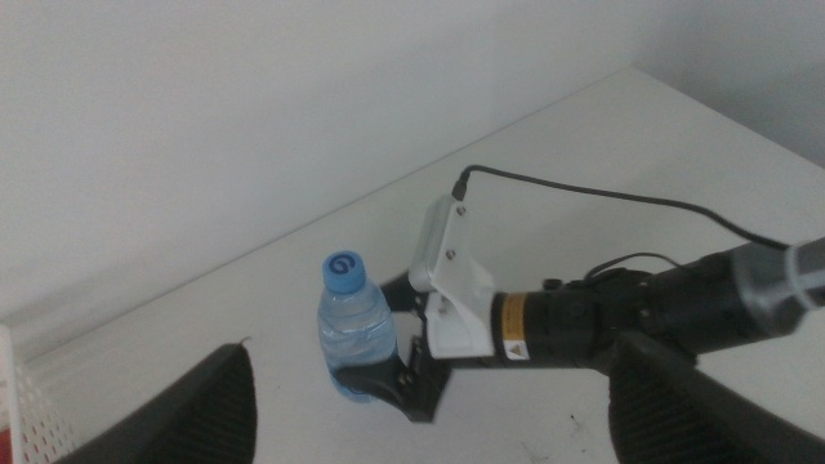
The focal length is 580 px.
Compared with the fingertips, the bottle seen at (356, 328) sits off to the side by 5 cm left.
